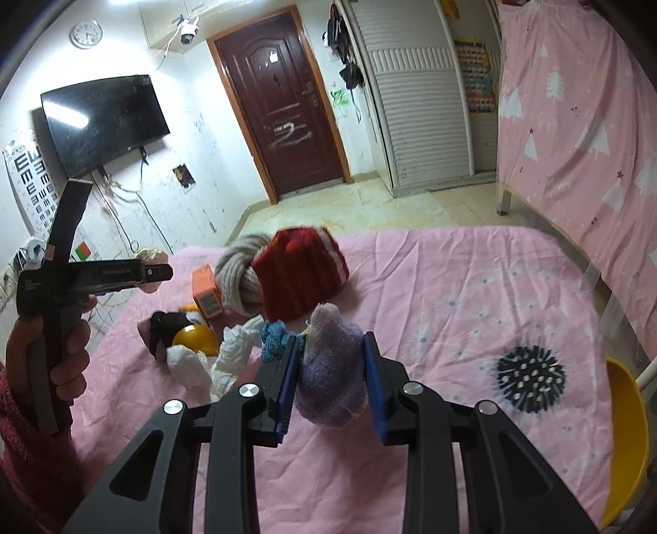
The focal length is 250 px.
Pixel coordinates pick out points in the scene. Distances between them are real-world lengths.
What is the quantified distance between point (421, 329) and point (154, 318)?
240 millimetres

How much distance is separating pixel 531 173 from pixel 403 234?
138.5cm

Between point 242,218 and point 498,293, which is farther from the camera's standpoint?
point 242,218

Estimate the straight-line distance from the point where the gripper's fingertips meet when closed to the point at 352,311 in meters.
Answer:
0.074

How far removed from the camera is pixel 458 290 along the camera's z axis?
7.23 inches

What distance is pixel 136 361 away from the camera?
0.719ft

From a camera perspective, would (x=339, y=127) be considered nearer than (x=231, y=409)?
No

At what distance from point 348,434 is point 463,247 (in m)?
0.191

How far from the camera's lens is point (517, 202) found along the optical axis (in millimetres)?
1422

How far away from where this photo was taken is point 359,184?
7.952 feet

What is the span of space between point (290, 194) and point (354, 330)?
2.706 metres

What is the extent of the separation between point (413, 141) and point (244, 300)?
1.971 metres

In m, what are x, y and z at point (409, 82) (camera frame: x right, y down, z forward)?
(0.585, -1.456, 1.360)

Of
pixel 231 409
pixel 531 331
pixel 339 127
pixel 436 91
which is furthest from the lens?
pixel 339 127

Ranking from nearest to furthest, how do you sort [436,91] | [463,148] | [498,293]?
1. [498,293]
2. [436,91]
3. [463,148]

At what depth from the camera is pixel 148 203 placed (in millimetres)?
1179

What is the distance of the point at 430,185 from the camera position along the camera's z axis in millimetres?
1907

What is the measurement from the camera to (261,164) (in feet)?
7.653

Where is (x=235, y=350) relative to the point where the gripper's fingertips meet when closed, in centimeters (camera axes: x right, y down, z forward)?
(-6.6, 1.1, 3.3)

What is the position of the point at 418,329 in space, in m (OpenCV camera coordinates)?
(0.063, 0.034, 0.170)

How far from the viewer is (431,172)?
1849mm

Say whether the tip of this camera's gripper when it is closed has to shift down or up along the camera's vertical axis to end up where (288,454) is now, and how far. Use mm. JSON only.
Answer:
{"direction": "down", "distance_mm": 68}

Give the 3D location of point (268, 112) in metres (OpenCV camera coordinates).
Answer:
(-0.595, -1.652, 2.020)

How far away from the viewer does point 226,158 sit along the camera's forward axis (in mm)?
2252

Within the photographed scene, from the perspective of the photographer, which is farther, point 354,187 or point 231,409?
point 354,187

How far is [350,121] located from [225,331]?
2487 millimetres

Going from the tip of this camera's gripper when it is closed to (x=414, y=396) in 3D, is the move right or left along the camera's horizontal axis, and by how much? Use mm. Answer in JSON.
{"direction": "right", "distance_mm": 27}
